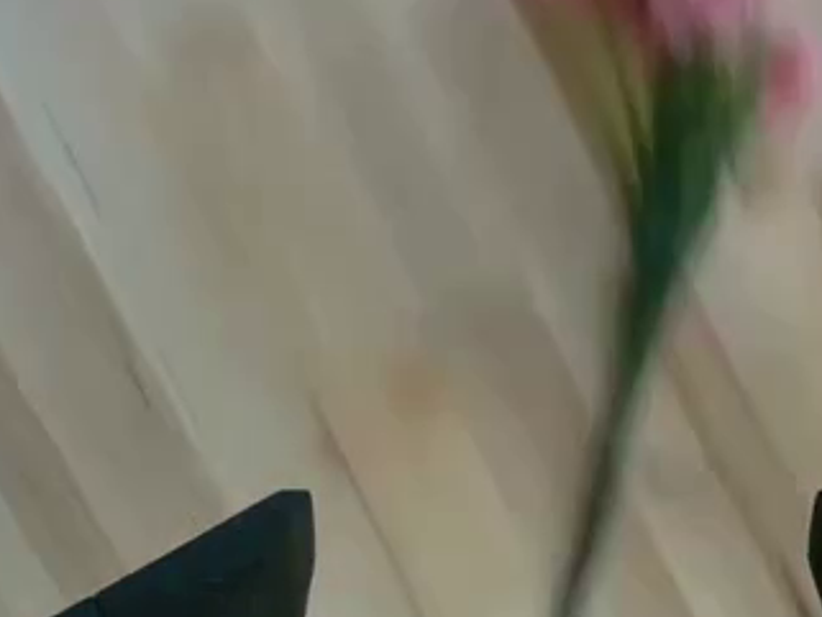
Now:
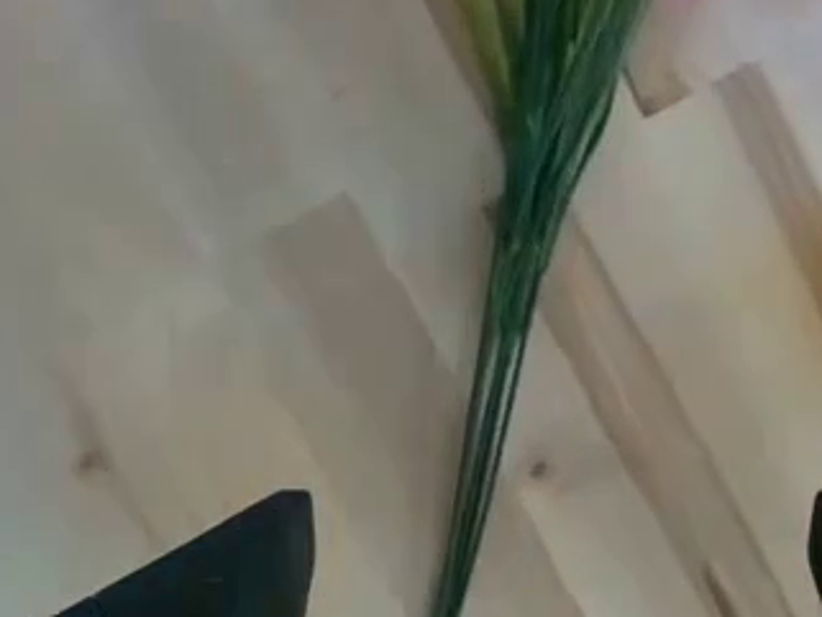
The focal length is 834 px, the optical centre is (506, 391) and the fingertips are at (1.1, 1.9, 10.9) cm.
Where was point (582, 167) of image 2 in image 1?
[697, 256]
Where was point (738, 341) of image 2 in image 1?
[821, 391]
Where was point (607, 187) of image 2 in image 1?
[720, 270]
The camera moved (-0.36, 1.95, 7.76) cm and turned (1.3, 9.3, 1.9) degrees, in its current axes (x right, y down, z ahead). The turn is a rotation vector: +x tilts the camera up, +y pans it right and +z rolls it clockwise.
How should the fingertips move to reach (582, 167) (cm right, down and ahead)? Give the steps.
In image 1: (697, 256)
Lens distortion: small
With the camera's turn undone = (697, 256) rotated by (-1.3, -9.3, -1.9) degrees = (554, 274)
Disparity in y = 274 - 167 = 107 px
Pixels from centre = 274 - 391 = -117 px
Depth = (focal length · move down - pixels from centre · move ahead) / disparity = (834 · 1.95 - (-117) · 7.76) / 107 = (1626.3 - (-907.92)) / 107 = 2534.22 / 107 = 23.7 cm
Right of the camera = (x - centre x) · depth / focal length = (582 - 506) · 23.7 / 834 = 2.2 cm
Down from the camera = (y - centre y) · depth / focal length = (167 - 391) · 23.7 / 834 = -6.4 cm
From the fingertips = (right, down, depth) - fingertips = (2.2, -6.4, 23.7) - (1.1, 1.9, 10.9) = (1.1, -8.3, 12.8) cm
Would closing now pinch that exact spot? no
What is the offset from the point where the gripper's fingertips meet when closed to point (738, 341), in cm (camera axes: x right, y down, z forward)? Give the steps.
In image 1: (821, 391)
Lens distortion: small
With the camera's turn undone = (821, 391) rotated by (-1.3, -9.3, -1.9) degrees = (674, 402)
Disparity in x = 674 - 738 = -64 px
Pixels from centre = 674 - 506 = 168 px
Depth = (focal length · move right - pixels from centre · move ahead) / disparity = (834 · (-0.36) - 168 · 7.76) / (-64) = (-300.24 - 1303.68) / (-64) = -1603.92 / (-64) = 25.1 cm
Right of the camera = (x - centre x) · depth / focal length = (738 - 506) · 25.1 / 834 = 7.0 cm
Down from the camera = (y - centre y) · depth / focal length = (341 - 391) · 25.1 / 834 = -1.5 cm
From the fingertips = (right, down, depth) - fingertips = (7.0, -1.5, 25.1) - (1.1, 1.9, 10.9) = (5.9, -3.4, 14.2) cm
Would closing now pinch that exact spot? no
